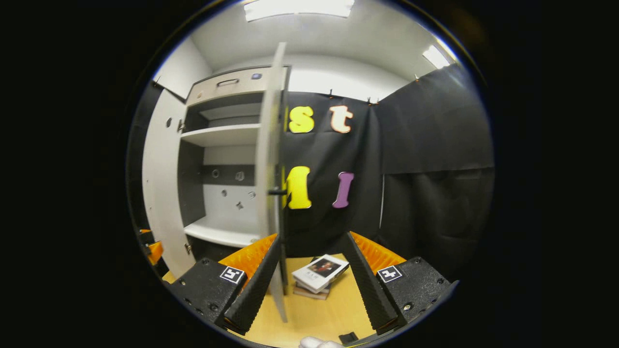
From where the picture was taken, point (311, 251) is about 1053 mm away.
In camera coordinates, point (368, 84) has a depth of 1048 mm.
Point (316, 236) and point (245, 189) are 653 mm apart.
Going straight from point (311, 251) to point (372, 161) covers 935 mm.
